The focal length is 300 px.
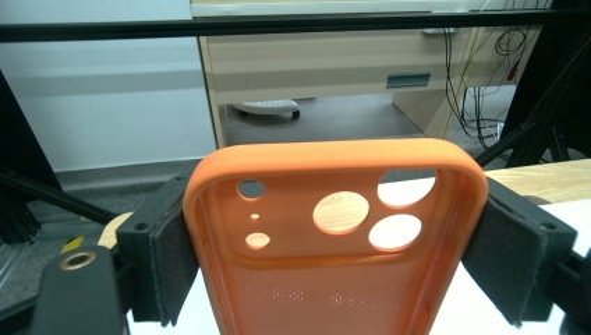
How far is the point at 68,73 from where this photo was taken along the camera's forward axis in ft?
3.670

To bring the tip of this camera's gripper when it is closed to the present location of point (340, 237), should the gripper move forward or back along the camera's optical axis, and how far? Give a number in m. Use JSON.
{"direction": "back", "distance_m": 0.024}

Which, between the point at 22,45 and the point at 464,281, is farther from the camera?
the point at 22,45

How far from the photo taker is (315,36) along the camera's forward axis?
1.233 metres

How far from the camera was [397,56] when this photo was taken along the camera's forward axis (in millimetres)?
1344

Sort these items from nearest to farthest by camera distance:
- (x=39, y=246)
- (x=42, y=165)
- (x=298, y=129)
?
(x=42, y=165) < (x=39, y=246) < (x=298, y=129)

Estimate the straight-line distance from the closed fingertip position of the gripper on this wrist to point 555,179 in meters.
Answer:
0.498

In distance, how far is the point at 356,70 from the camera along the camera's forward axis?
1355mm

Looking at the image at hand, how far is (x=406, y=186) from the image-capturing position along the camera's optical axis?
43.0 cm

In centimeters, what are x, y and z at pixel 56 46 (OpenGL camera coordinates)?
(-84.6, 42.5, -106.1)

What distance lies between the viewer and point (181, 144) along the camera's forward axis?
138.0cm

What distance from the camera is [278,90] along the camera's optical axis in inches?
53.27

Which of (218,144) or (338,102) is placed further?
(338,102)

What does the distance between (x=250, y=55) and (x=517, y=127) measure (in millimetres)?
1215

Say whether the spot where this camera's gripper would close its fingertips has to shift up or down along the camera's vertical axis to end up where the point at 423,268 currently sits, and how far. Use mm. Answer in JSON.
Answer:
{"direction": "down", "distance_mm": 26}

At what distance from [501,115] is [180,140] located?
1712 millimetres

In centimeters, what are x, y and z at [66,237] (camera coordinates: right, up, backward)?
(-89.7, -27.8, -117.1)

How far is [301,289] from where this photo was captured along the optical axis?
0.320ft

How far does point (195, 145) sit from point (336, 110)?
997 millimetres

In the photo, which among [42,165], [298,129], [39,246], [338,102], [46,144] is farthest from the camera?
[338,102]

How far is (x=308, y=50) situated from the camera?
1.266 m

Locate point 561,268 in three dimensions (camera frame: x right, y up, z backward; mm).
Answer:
(56, -22, -64)

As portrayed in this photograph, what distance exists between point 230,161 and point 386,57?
142.3cm

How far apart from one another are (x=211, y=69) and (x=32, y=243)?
3.164 feet

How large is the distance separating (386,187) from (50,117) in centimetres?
137.5

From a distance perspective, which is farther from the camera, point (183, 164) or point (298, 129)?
point (298, 129)

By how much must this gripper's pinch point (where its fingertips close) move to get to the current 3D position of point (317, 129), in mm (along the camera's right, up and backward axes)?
(121, 233, -1705)
